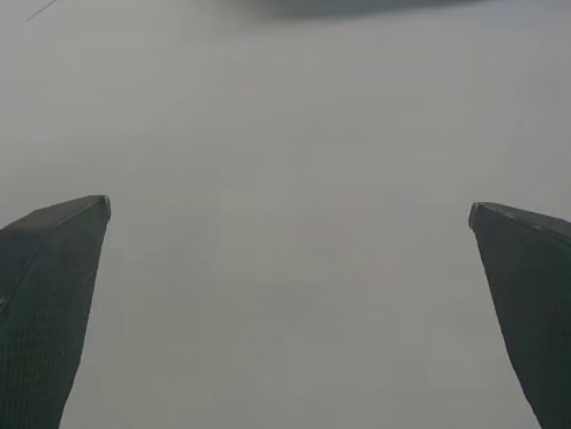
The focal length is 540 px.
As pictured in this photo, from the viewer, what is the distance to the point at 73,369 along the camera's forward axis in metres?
0.082

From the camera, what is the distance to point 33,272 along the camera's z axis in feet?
0.216

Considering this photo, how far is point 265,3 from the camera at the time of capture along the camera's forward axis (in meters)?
0.241

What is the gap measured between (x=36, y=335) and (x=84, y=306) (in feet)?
0.066

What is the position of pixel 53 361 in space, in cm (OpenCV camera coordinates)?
(-3.2, 2.0, 7.3)

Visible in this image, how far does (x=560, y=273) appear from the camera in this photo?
7.5 cm

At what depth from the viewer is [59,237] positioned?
0.075 metres

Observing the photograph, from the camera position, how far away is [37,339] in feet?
0.223

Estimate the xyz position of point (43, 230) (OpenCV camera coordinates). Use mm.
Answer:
(-33, 2, 72)

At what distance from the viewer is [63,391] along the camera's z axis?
7.8 centimetres

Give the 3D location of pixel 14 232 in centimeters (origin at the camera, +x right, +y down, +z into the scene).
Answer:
(-3.7, 0.3, 7.2)

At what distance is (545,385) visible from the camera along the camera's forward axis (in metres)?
0.080

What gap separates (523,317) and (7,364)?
73 mm

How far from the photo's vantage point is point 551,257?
0.252 feet

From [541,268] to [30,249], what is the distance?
0.070m
